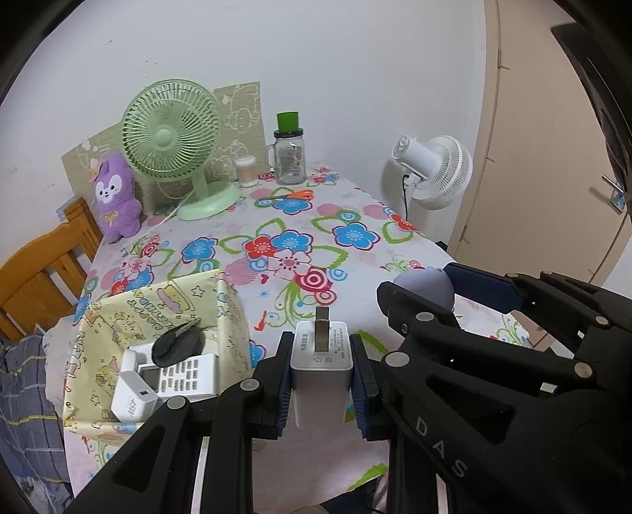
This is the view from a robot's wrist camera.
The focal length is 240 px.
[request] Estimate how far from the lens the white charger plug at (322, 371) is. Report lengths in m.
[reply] about 0.086m
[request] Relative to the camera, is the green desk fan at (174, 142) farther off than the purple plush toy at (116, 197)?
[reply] no
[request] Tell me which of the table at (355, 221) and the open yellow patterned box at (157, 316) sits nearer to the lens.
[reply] the open yellow patterned box
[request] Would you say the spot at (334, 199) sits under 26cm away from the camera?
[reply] no
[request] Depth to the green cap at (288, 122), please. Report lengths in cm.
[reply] about 48.0cm
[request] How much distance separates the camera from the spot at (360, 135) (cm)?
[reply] about 71.9cm
